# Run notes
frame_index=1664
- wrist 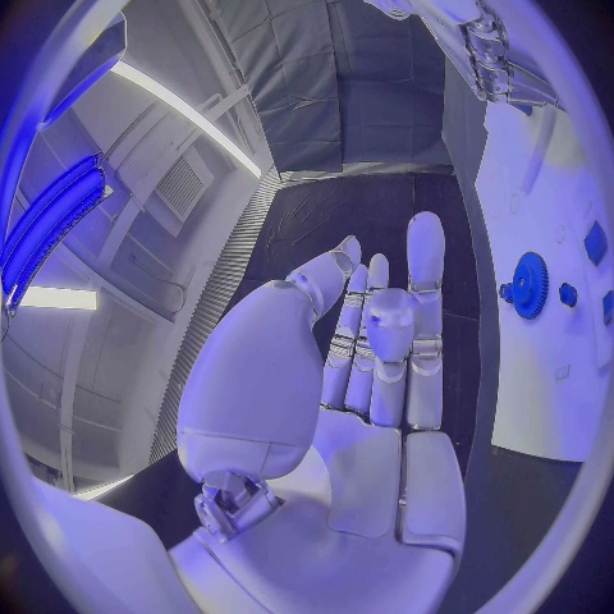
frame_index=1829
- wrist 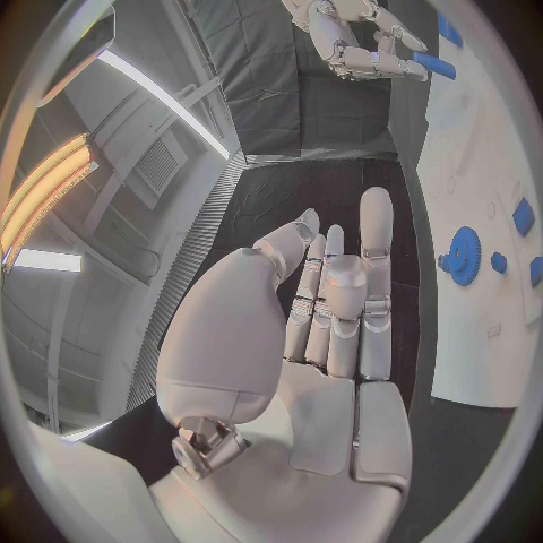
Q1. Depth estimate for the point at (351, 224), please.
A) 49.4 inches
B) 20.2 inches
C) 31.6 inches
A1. C)

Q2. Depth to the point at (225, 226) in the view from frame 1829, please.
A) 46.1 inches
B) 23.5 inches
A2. A)

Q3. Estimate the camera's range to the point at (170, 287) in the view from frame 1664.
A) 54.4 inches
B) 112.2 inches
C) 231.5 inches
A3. A)

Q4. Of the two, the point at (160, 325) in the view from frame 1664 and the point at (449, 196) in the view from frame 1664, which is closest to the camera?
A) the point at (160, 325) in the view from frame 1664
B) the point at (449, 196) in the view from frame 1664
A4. B)

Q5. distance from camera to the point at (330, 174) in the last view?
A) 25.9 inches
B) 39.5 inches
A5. B)

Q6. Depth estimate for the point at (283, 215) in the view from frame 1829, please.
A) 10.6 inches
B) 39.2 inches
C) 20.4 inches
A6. B)

